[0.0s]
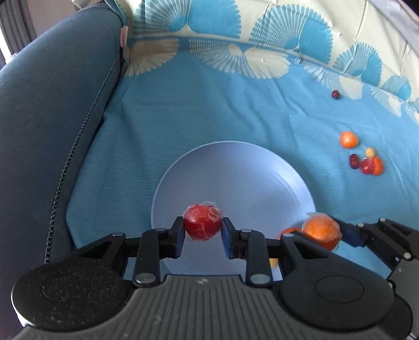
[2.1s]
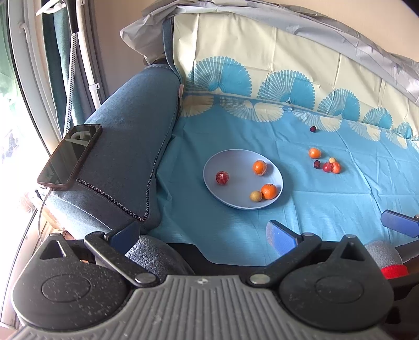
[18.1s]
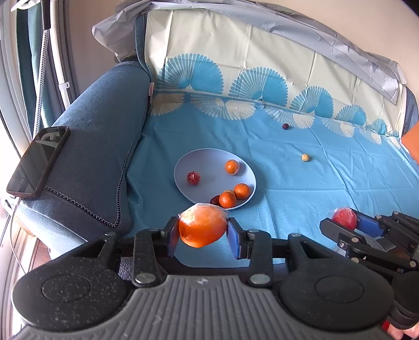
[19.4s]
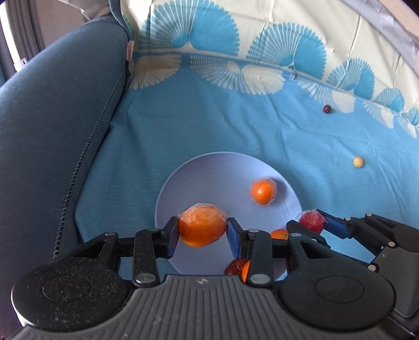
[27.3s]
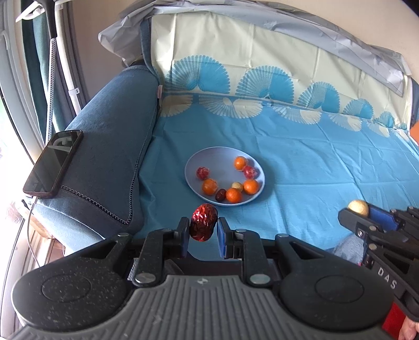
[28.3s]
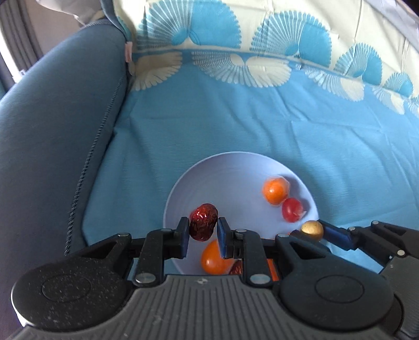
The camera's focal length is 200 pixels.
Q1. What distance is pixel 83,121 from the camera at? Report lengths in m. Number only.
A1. 0.24

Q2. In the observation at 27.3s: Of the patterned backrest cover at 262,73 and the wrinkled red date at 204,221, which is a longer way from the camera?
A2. patterned backrest cover

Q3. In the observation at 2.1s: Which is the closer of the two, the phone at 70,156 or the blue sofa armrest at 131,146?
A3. phone

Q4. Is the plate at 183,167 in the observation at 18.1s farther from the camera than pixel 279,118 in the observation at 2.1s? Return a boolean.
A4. false

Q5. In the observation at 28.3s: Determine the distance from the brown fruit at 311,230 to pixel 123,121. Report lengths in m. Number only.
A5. 0.35

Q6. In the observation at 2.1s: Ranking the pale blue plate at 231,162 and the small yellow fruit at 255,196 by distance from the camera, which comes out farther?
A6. pale blue plate

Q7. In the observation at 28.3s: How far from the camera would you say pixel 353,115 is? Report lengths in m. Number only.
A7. 0.37

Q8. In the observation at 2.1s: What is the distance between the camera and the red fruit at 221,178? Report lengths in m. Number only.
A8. 0.46

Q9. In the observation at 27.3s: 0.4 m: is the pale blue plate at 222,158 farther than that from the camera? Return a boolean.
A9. true

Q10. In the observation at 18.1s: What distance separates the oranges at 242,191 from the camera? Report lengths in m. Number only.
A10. 0.43

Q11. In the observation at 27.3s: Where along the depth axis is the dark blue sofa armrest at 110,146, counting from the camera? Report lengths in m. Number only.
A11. 0.36

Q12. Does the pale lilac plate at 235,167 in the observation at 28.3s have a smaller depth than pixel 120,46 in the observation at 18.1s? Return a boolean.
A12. true

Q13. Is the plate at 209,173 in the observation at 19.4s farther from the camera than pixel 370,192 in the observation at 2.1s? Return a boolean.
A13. false

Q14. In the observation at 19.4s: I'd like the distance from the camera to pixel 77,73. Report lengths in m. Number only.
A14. 0.23

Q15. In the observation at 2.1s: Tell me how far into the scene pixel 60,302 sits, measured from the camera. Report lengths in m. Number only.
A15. 0.04

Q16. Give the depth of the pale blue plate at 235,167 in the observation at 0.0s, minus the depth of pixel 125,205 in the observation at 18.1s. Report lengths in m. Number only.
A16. -0.11

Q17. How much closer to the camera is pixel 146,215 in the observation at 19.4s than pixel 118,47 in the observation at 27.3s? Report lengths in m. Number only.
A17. 0.36

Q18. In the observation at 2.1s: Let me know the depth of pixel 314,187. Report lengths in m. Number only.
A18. 0.47

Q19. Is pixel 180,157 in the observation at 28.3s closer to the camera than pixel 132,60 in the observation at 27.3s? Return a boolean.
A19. true

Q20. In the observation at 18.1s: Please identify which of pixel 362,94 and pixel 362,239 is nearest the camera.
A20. pixel 362,239

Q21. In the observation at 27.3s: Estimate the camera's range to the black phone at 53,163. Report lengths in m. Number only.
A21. 0.26

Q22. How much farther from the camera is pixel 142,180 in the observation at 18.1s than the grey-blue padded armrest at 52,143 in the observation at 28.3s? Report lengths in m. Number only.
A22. 0.27

